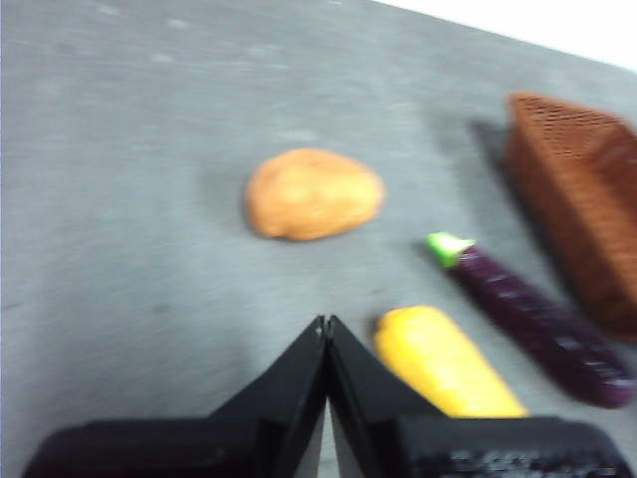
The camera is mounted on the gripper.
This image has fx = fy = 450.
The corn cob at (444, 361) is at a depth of 26 centimeters.
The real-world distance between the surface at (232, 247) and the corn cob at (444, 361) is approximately 15 centimeters.
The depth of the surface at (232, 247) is 31 centimeters.
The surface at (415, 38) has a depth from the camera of 66 centimeters.
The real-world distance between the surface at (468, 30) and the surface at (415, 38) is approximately 15 centimeters.
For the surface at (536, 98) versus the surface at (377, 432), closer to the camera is the surface at (377, 432).
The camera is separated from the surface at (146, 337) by 25 centimeters.
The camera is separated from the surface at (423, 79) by 58 centimeters.
